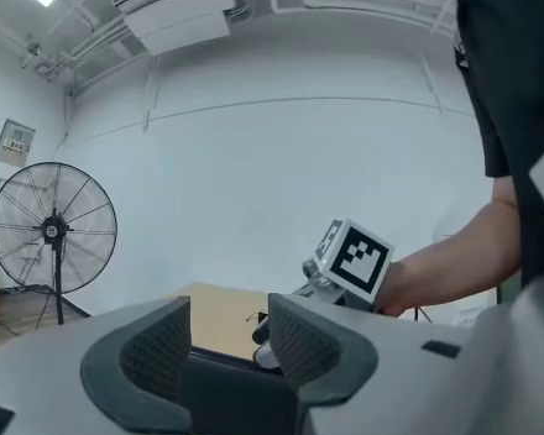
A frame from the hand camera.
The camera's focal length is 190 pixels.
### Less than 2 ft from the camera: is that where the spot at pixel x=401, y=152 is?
No.

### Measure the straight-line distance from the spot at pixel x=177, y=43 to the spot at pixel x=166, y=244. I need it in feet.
Around 6.5 ft.

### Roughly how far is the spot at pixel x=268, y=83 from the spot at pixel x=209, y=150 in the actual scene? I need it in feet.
About 2.6 ft, straight-line.

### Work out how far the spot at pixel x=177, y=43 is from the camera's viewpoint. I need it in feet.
4.2 ft from the camera.

